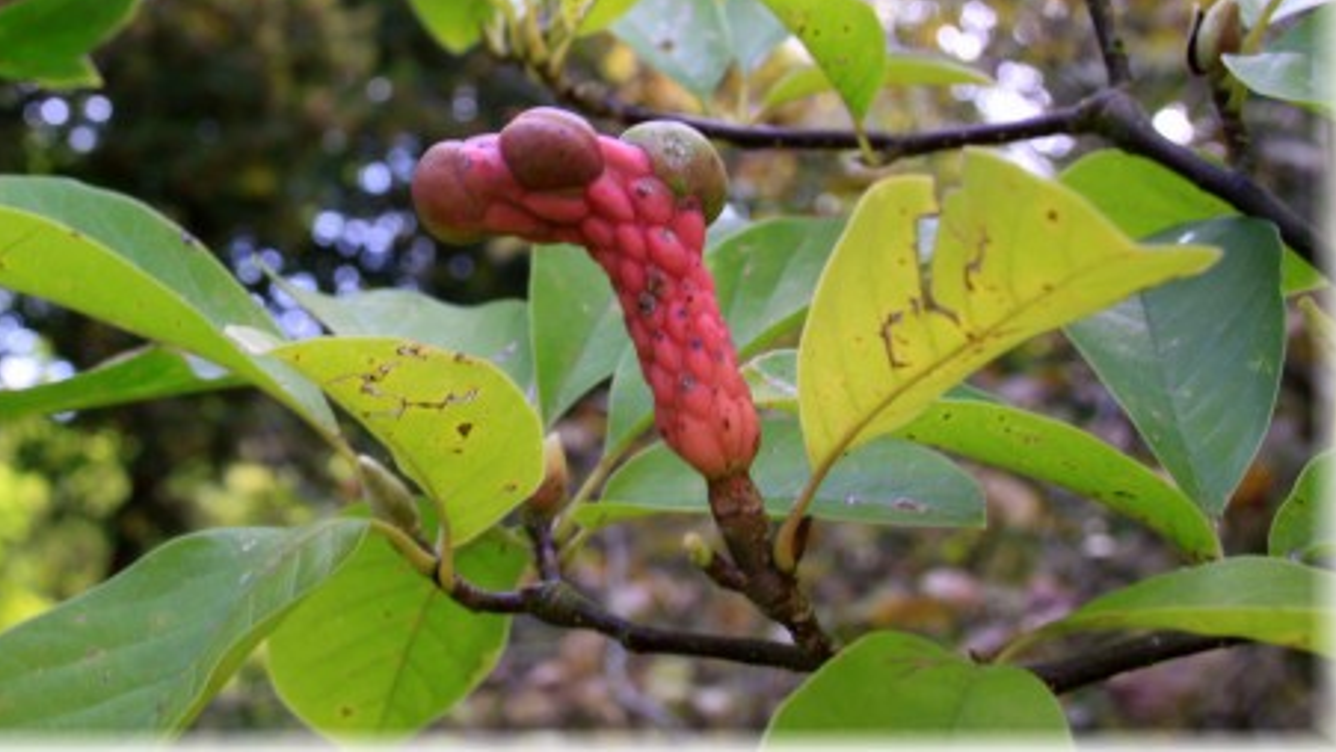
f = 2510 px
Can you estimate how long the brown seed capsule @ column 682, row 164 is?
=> 0.016 metres.
